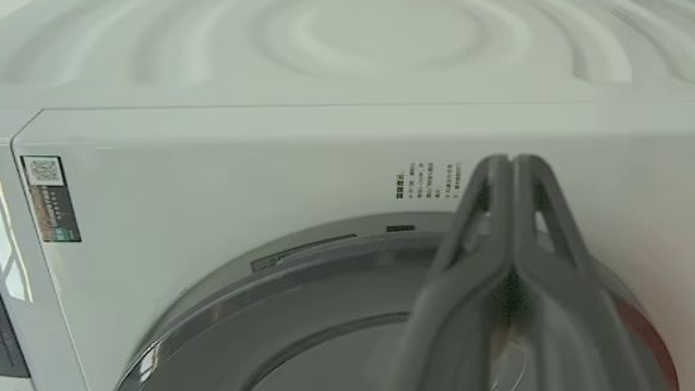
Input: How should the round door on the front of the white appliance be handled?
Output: Pull it gently by its edge and let it swing on its hinge without forcing it.
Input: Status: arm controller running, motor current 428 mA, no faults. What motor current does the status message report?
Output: The reported motor current is 428 mA.
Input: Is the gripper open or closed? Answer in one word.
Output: Closed
Input: depth of pixel (60, 241)
Output: ~35.4 cm
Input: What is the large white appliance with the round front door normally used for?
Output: Washing or drying clothes
